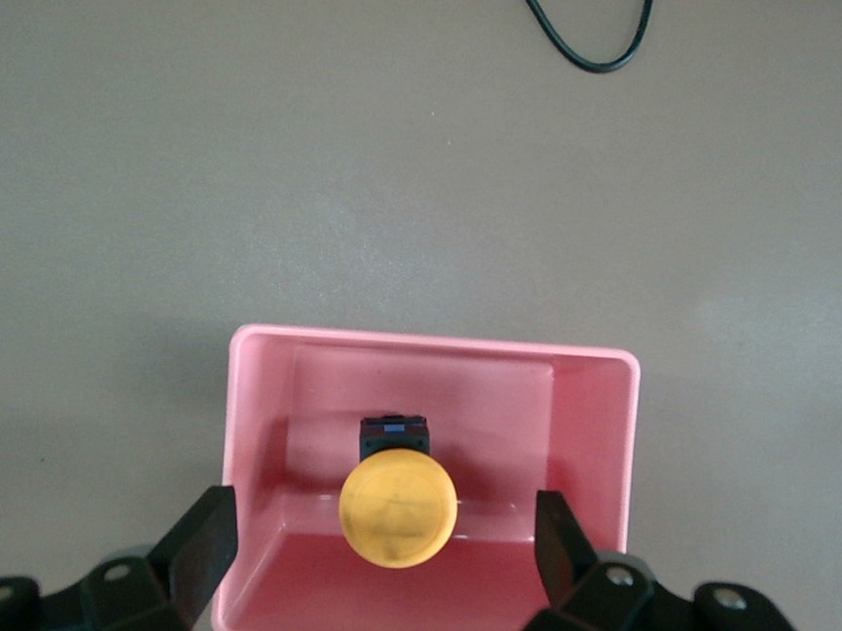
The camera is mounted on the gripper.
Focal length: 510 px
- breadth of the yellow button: 38 millimetres
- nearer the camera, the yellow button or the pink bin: the yellow button
